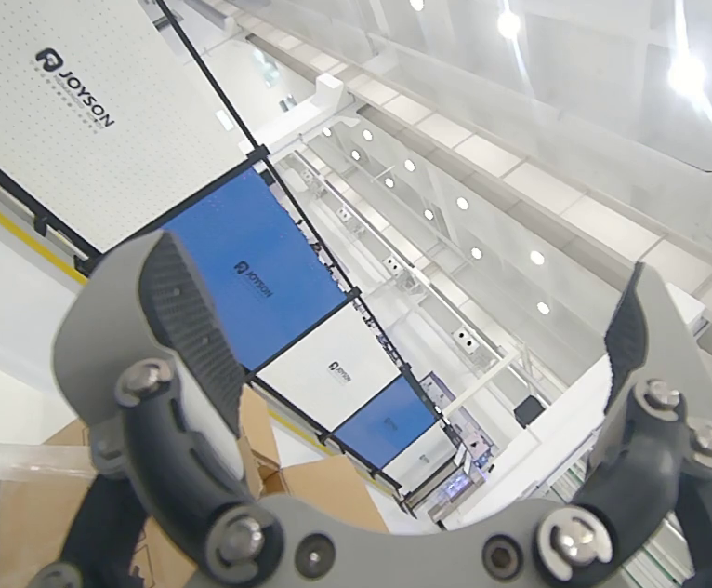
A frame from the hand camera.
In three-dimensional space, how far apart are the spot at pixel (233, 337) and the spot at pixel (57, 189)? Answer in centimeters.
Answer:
about 149.1 cm
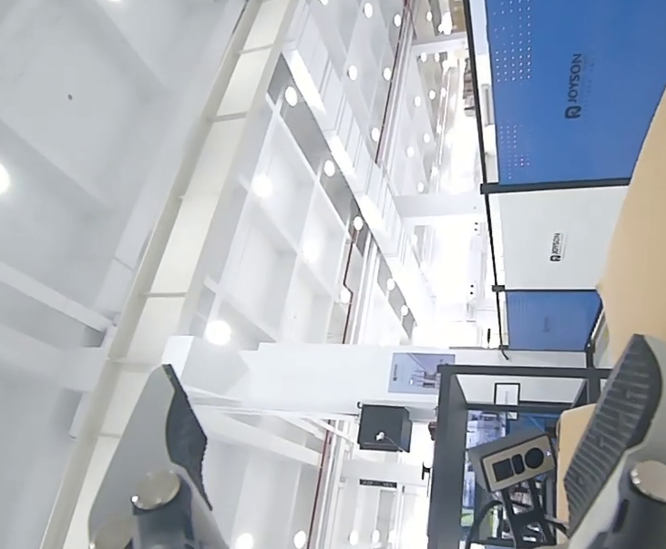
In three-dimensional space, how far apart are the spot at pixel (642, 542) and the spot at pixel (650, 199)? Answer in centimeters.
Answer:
about 27.6 cm
